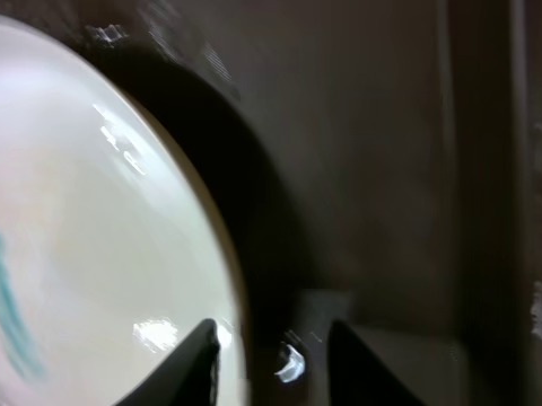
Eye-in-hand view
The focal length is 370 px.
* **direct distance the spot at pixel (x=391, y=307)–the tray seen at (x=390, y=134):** 48 mm
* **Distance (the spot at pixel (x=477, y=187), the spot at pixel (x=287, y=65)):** 57 mm
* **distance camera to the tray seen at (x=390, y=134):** 93 mm
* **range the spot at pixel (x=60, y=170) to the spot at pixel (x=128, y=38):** 53 mm
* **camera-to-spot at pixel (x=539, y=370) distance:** 94 mm
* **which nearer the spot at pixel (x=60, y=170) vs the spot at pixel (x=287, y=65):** the spot at pixel (x=287, y=65)
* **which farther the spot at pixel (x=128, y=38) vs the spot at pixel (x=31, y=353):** the spot at pixel (x=31, y=353)
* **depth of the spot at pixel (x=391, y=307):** 103 mm
